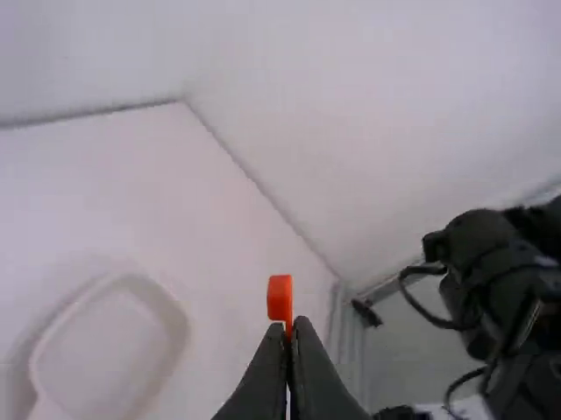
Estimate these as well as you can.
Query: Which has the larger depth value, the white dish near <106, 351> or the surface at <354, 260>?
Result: the surface at <354, 260>
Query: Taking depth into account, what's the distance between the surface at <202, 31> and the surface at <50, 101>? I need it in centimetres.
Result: 35.3 cm
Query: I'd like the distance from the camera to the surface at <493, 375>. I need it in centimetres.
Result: 21.0 cm
